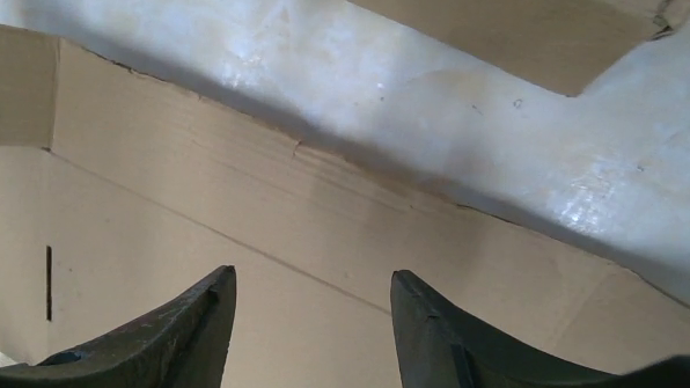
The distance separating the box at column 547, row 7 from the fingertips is 102 millimetres.
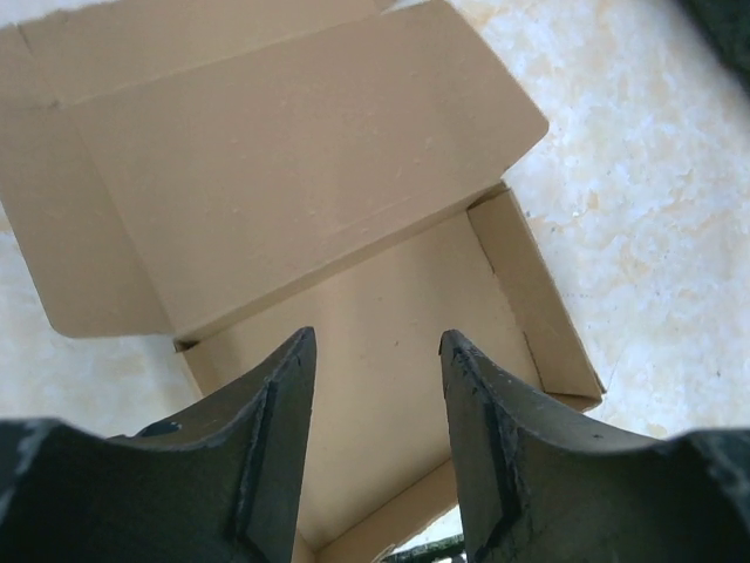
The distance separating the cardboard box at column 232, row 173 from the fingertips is 208 millimetres.
